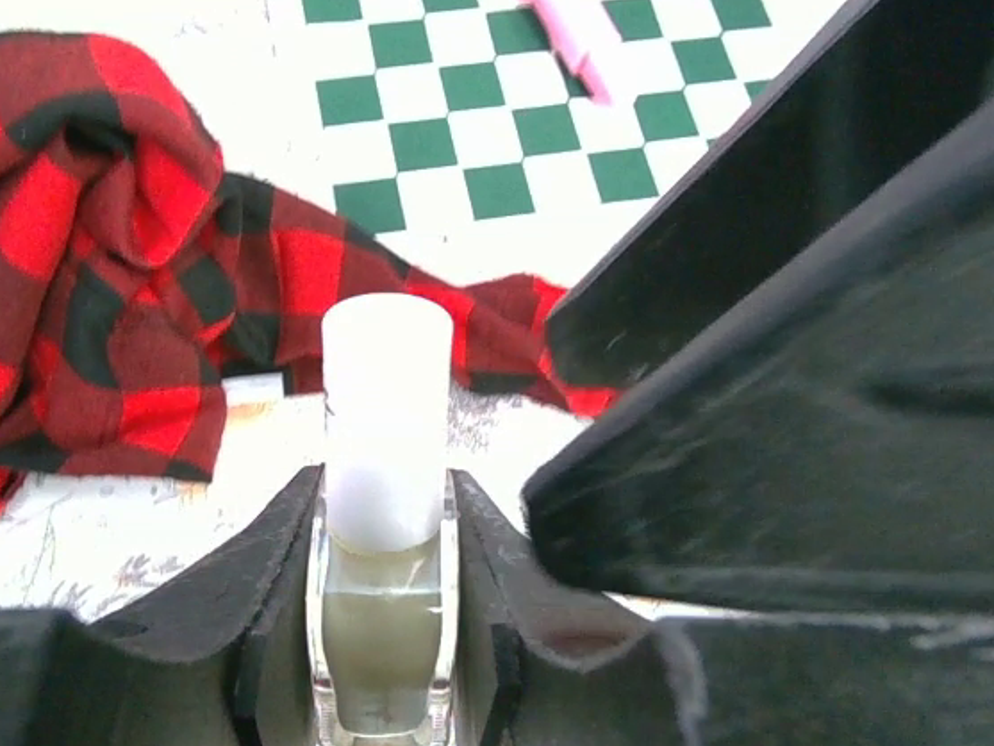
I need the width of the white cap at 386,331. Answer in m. 0.014
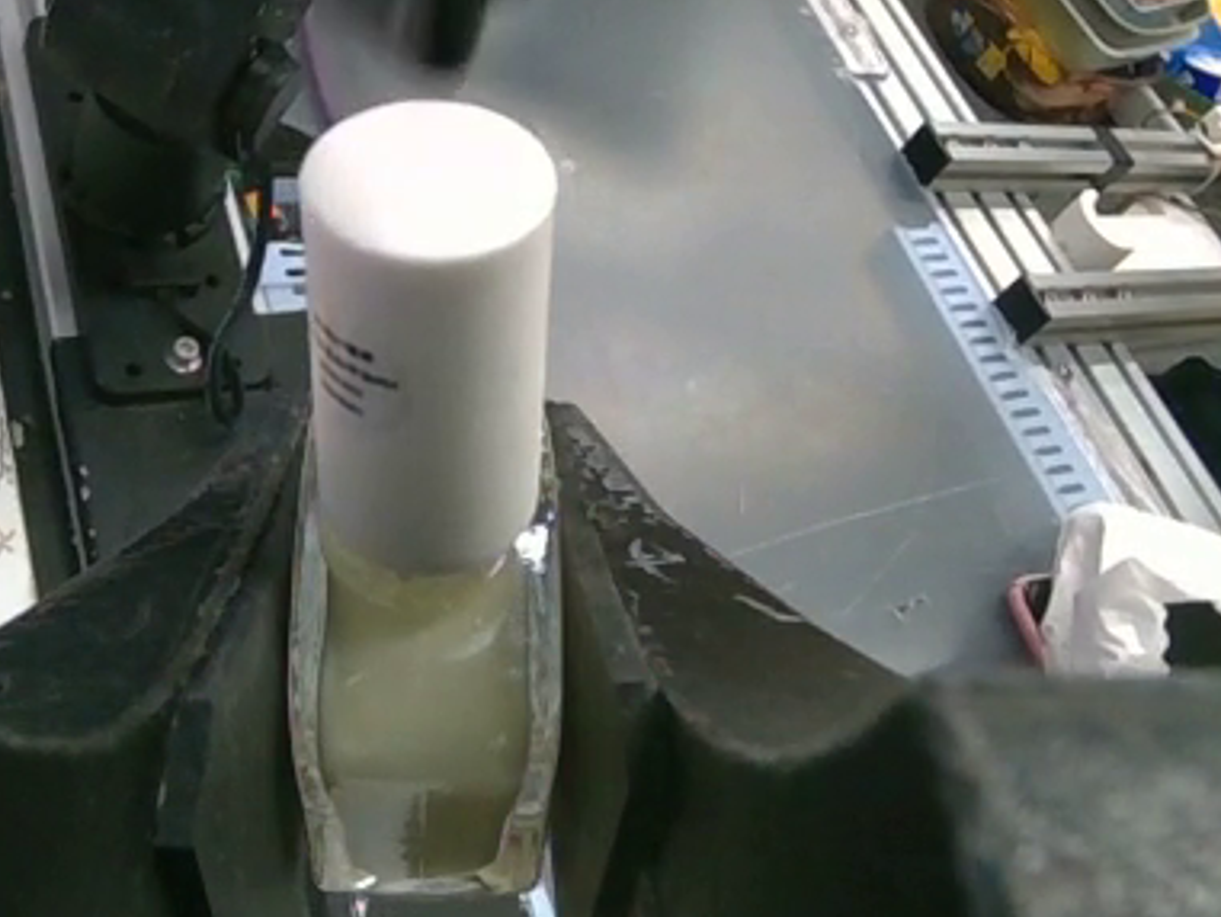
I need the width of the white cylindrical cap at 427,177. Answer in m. 0.015
